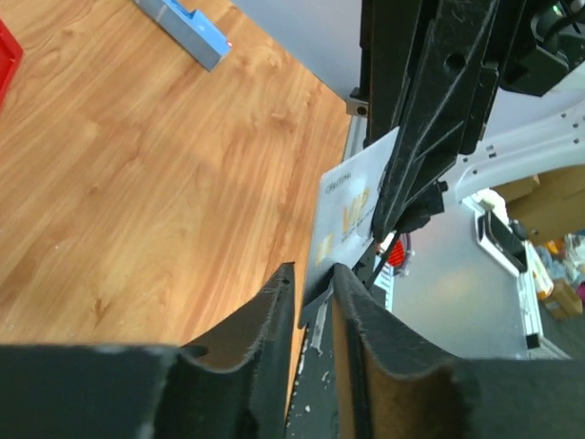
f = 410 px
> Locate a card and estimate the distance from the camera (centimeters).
(350, 204), 15 cm
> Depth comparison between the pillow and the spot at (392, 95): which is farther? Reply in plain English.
I don't see any pillow in this image.
